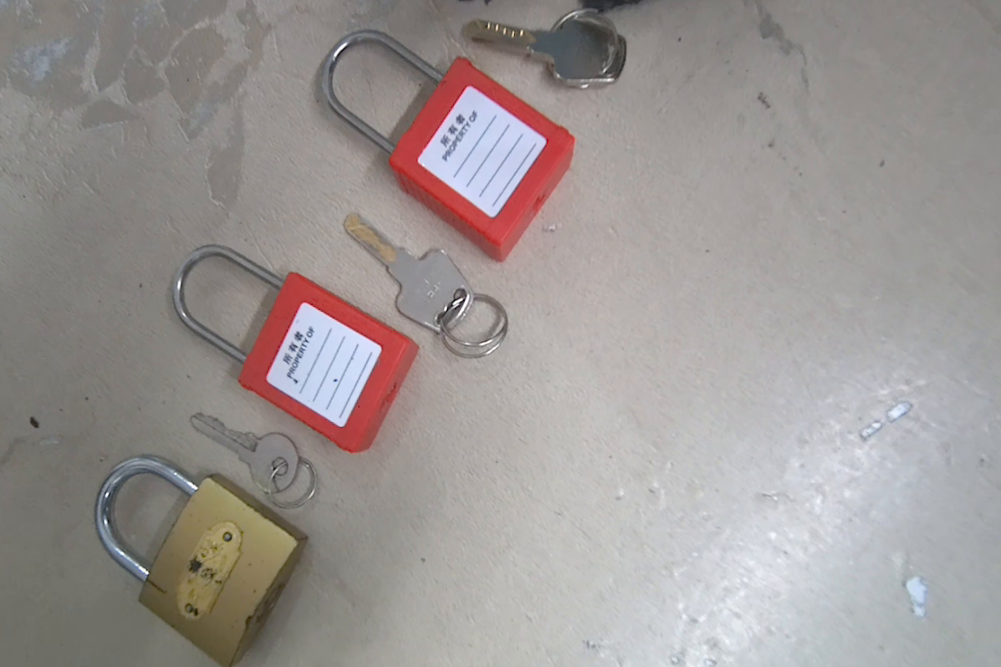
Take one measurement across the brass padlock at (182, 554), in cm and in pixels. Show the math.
Physical size ≈ 4.8 cm
Opposite edges: (146, 606), (232, 484)
Apparent size = √((232 − 146)² + (606 − 484)²) = 149 px
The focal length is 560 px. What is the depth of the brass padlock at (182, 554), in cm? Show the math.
Depth = focal length × physical size / apparent size = 560 × 4.8 / 149 = 18.0 cm
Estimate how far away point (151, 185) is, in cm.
21.1
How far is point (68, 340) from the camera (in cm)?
21.4
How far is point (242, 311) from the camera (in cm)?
20.4
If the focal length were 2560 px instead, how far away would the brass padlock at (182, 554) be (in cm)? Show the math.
Depth = focal length × physical size / apparent size = 2560 × 4.8 / 149 = 82.5 cm
